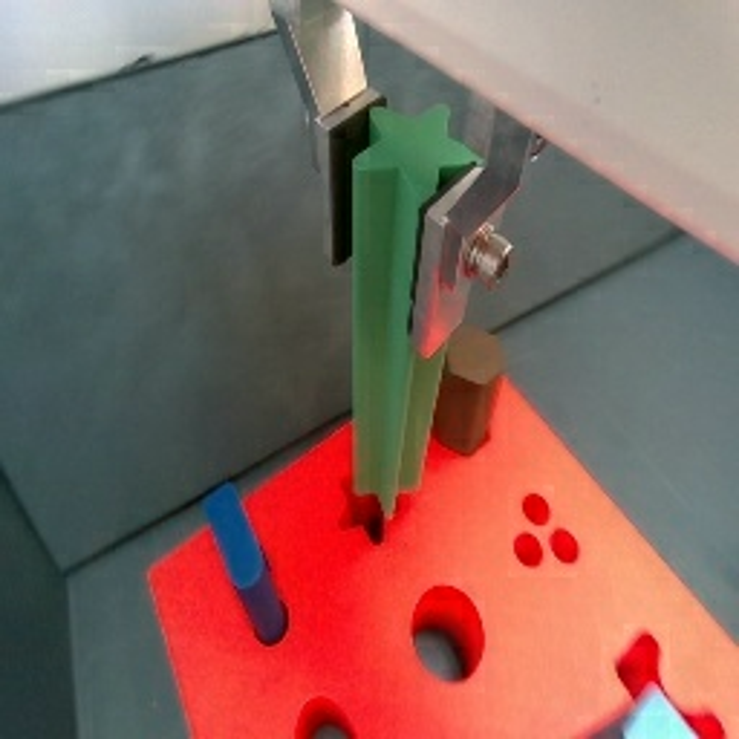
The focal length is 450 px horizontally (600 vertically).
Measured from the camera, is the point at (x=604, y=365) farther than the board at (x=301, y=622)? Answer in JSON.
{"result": true}

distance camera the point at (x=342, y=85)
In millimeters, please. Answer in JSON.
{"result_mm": 123}

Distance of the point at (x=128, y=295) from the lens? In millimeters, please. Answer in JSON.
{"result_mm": 288}

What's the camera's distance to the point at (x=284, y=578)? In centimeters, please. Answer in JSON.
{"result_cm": 23.8}

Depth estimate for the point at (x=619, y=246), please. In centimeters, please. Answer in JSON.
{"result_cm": 42.1}

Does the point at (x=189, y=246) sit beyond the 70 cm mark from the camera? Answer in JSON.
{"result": false}

